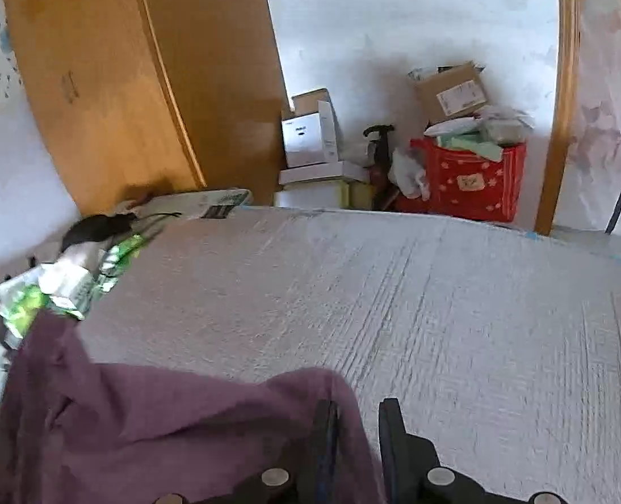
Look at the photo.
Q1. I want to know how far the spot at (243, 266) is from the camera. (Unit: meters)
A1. The spot at (243, 266) sits about 0.377 m away.

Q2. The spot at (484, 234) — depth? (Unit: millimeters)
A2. 336 mm.

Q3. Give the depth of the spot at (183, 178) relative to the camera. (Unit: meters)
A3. I'd say 0.939 m.

